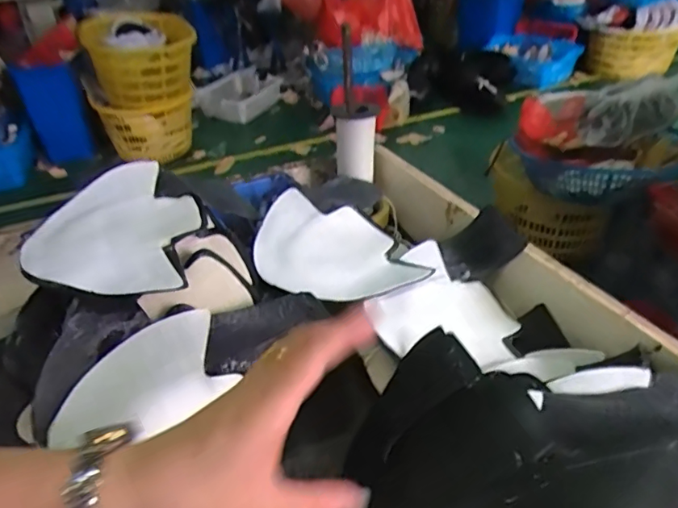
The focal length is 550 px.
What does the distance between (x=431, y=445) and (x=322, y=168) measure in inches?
16.24

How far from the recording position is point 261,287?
47.0cm

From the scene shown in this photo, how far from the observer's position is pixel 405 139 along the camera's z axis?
238.6 cm

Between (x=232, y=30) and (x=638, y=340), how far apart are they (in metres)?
2.55

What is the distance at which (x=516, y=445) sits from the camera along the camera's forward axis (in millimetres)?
343

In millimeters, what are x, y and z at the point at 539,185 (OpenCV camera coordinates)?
(604, -208, 1644)

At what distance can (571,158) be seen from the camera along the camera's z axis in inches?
62.17

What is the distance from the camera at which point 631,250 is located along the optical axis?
1.49 m

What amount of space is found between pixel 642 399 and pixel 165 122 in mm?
2202

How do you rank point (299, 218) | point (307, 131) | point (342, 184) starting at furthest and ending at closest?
1. point (307, 131)
2. point (342, 184)
3. point (299, 218)

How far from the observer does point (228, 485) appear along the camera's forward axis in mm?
263

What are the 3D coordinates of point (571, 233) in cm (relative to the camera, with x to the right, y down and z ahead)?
(73.3, -6.5, 172.1)

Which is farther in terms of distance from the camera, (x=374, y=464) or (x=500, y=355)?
(x=500, y=355)

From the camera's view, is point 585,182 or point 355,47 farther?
point 355,47

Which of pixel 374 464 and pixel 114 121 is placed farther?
pixel 114 121

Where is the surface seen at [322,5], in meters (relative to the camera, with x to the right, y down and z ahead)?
(-0.071, -1.062, 2.330)

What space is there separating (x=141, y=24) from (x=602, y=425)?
6.986 feet

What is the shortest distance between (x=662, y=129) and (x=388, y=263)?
1.44 m

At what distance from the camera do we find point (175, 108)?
7.171 ft

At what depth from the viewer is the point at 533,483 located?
1.051 feet

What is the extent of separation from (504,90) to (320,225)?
2.42 m

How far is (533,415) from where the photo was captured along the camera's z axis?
1.184ft

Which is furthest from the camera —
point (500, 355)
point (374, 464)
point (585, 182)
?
point (585, 182)
